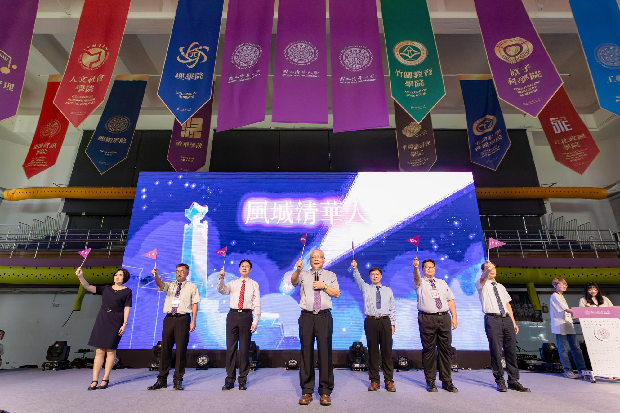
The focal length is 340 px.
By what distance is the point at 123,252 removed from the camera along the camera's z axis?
9320mm

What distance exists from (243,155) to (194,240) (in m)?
5.15

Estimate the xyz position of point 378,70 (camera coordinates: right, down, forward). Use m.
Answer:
(0.97, -1.92, 4.80)

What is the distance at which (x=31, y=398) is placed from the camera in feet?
11.6

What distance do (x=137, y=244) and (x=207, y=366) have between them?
275 cm

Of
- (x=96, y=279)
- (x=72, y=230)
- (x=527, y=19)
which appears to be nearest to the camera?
(x=527, y=19)

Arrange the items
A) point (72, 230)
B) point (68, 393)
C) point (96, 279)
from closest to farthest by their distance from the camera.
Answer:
1. point (68, 393)
2. point (96, 279)
3. point (72, 230)

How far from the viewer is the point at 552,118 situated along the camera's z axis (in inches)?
278

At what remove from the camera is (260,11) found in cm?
527

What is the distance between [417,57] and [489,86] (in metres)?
4.21

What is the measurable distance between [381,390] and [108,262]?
746 cm

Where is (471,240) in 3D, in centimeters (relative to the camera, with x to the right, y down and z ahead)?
(326, 69, 684)

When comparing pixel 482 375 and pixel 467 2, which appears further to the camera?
pixel 467 2

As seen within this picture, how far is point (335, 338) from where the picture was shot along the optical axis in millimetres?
6242

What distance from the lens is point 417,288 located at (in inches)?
173

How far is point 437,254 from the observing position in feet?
22.1

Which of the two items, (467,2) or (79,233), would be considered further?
(79,233)

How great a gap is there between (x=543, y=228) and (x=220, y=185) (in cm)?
1020

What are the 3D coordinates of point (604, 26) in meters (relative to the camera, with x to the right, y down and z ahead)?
(4.28, -2.61, 4.94)

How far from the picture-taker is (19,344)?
10328 millimetres

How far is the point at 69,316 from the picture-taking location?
34.3 feet

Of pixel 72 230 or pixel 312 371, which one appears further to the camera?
pixel 72 230

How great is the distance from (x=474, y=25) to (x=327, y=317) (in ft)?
24.4
